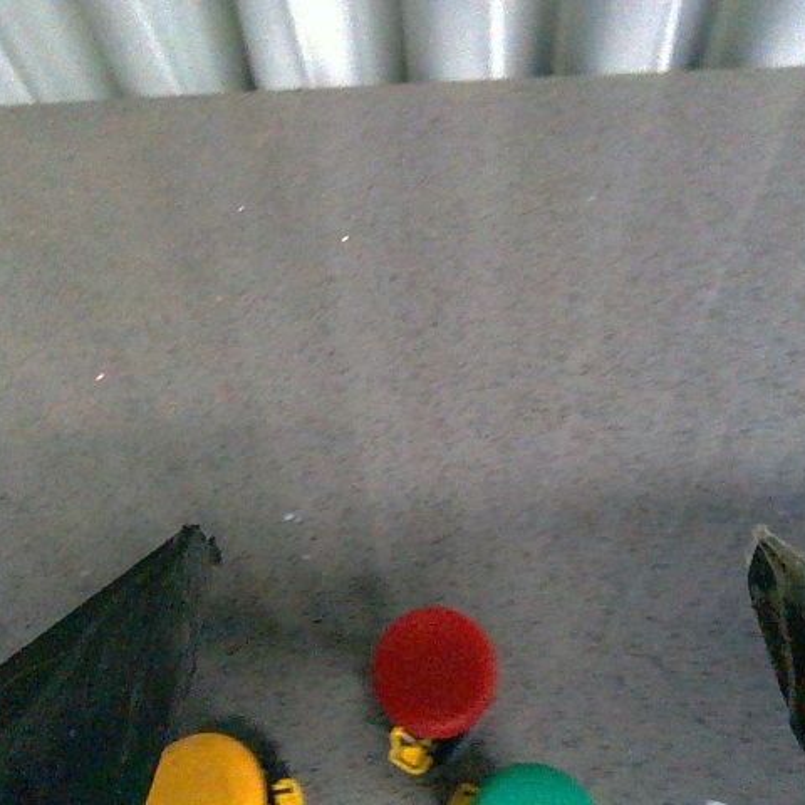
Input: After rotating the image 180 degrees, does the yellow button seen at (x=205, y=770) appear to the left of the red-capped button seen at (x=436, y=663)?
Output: No
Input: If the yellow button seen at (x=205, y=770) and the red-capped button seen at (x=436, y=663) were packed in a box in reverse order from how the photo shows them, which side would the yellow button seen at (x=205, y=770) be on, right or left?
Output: Right
